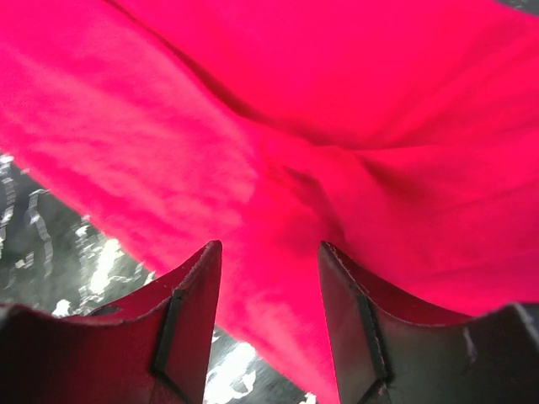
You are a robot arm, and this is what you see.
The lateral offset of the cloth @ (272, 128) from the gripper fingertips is 0.2 cm to the right.
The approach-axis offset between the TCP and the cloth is 5.0 cm.
